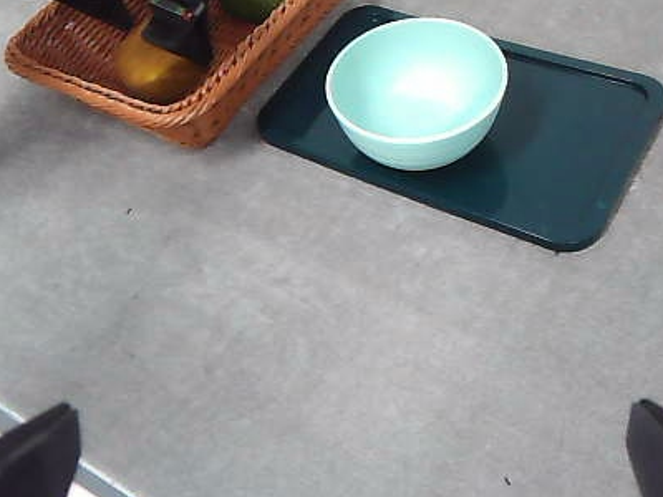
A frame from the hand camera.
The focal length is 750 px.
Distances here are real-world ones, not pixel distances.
* **point-to-point distance the spot at (72, 343)–the spot at (10, 260):** 93 millimeters
* **viewer distance to the spot at (72, 343):** 484 millimeters
* **the spot at (10, 260) distance from viewpoint:** 534 millimeters
* **the spot at (415, 396) camera distance:** 425 millimeters
* **the spot at (219, 439)–the spot at (415, 396) distance:** 114 millimeters
* **distance camera to the spot at (499, 73):** 488 millimeters
* **the spot at (352, 242) distance from viewpoint:** 495 millimeters
